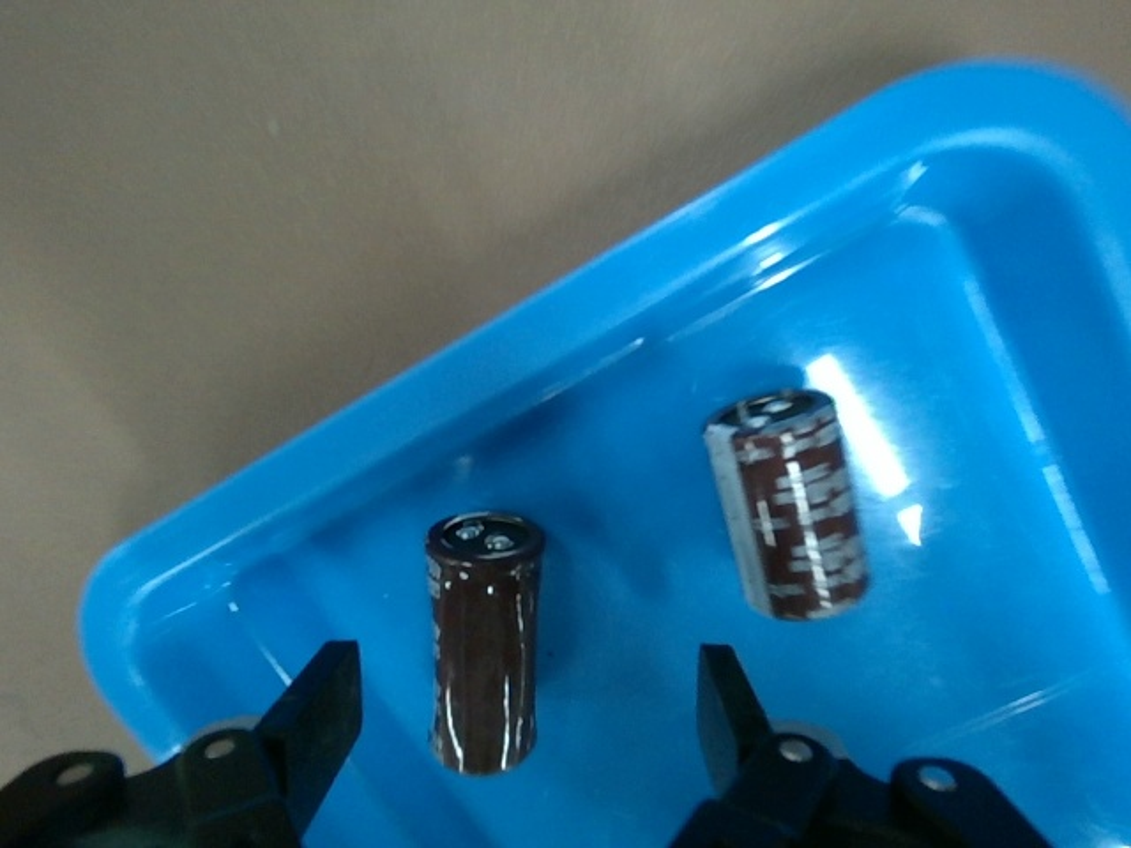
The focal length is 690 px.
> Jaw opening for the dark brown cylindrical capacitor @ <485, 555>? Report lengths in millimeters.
24
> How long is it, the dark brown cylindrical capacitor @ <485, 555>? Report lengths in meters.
0.066
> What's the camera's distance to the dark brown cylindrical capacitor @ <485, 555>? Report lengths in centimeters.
15.9
